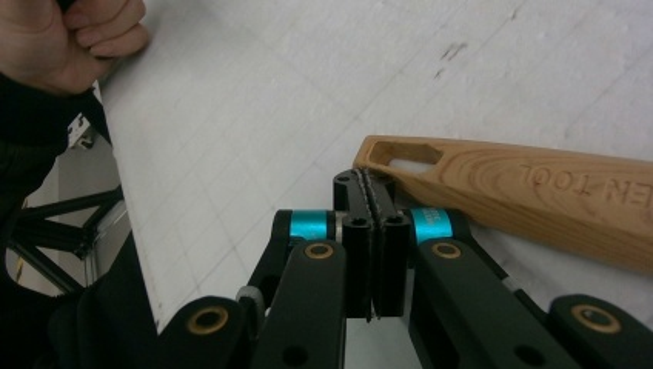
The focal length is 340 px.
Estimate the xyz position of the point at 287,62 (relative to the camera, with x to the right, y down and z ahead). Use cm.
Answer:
(-1.9, -6.0, 16.5)

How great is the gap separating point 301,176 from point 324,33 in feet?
0.24

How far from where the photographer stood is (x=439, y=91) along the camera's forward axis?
0.11 metres

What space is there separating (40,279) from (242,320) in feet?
4.96

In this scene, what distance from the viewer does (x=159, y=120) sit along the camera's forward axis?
0.700 feet

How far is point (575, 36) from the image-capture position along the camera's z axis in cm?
9.7

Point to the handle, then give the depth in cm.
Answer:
[522,191], 8.3 cm

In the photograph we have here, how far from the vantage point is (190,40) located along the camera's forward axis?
234 mm

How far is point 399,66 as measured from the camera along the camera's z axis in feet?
0.42

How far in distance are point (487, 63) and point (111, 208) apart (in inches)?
61.42

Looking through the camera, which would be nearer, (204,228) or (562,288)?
(562,288)

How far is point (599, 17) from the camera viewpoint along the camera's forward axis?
0.10 m

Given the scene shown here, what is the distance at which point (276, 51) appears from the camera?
0.17 meters

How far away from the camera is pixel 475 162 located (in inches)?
3.63

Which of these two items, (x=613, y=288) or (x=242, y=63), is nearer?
(x=613, y=288)

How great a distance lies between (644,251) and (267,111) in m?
0.14

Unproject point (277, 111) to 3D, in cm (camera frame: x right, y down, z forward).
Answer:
(-2.2, -3.4, 15.5)

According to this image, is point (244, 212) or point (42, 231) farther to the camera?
point (42, 231)
